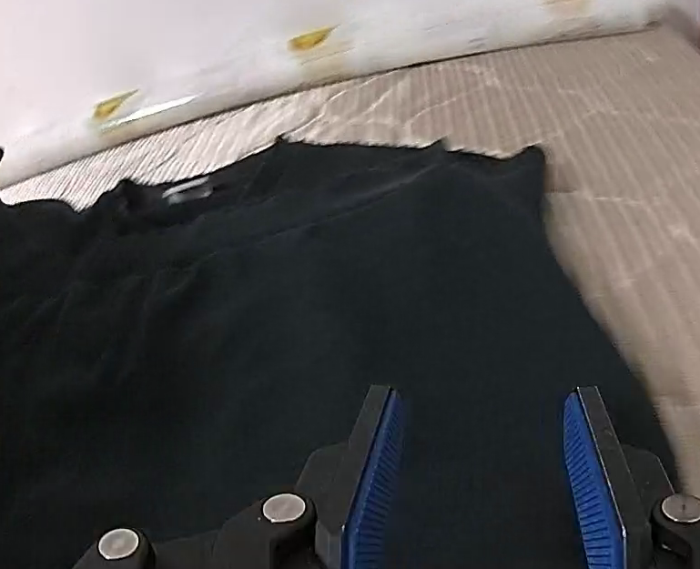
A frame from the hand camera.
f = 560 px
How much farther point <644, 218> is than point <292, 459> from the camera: 4.9 centimetres.
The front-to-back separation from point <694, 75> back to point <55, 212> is 7.6 centimetres.
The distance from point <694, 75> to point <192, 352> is 40.8 centimetres.
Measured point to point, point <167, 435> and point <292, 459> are 6.8 centimetres apart.
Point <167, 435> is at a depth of 24.5 centimetres.
